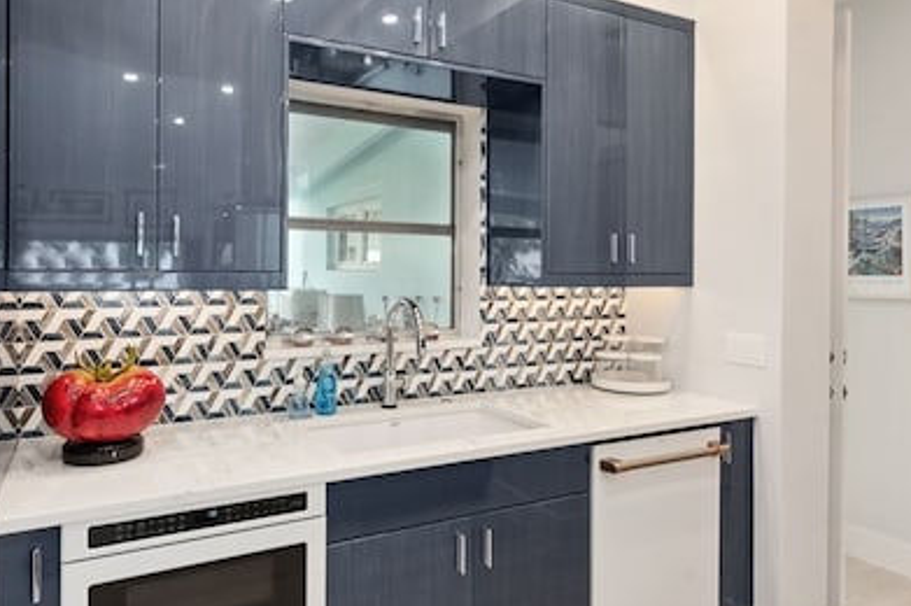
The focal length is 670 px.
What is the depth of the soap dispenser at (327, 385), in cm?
229.5
